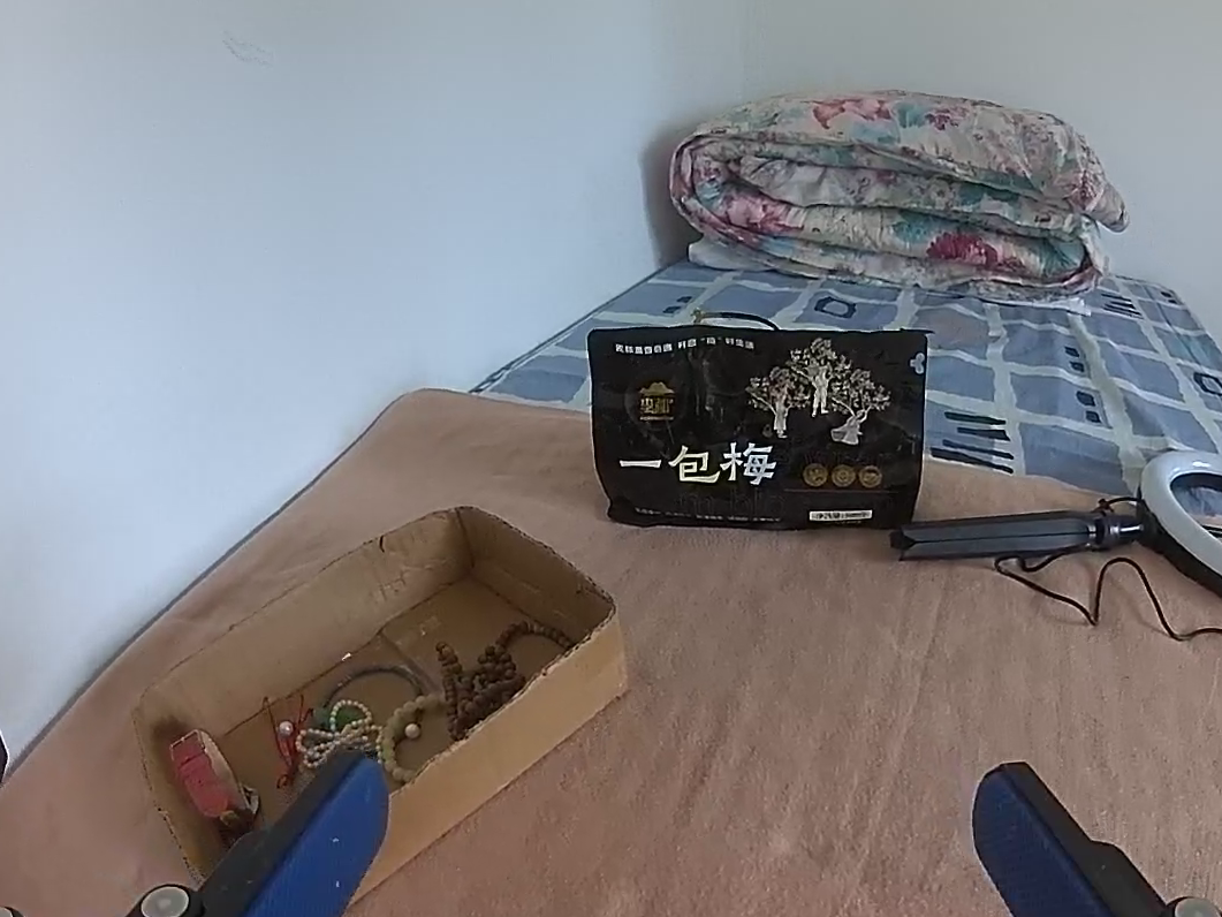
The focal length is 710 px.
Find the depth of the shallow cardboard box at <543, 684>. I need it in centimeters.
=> 33.4 centimeters.
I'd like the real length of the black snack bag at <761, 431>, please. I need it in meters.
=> 0.236 meters.
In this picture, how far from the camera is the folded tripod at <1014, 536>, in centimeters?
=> 47.0 centimeters.
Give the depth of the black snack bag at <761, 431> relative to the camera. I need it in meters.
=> 0.493 meters.
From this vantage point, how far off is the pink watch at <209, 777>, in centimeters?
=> 28.8 centimeters.
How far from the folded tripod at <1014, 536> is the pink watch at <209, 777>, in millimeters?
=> 527 millimeters.
